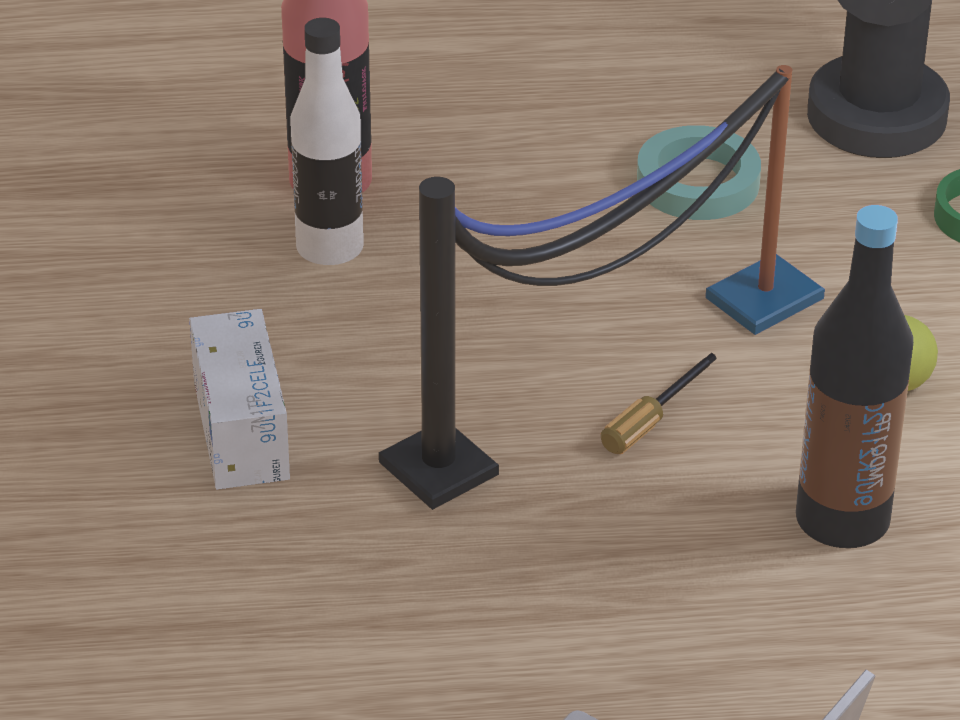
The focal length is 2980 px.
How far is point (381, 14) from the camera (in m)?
2.930
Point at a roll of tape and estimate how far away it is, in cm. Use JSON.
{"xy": [684, 194], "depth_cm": 267.0}
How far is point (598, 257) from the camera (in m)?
2.639
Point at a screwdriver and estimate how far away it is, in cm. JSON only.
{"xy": [645, 413], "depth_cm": 244.4}
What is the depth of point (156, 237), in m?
2.658
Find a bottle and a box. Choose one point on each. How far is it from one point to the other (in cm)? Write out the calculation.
Bottle: pixel (856, 397), depth ~ 225.6 cm
Box: pixel (239, 399), depth ~ 238.0 cm
Gap across the image ~ 47.7 cm
Depth gap = 238.0 - 225.6 = 12.4 cm
Distance = sqrt(gap across the image**2 + depth gap**2) = sqrt(47.7**2 + 12.4**2) = 49.3 cm
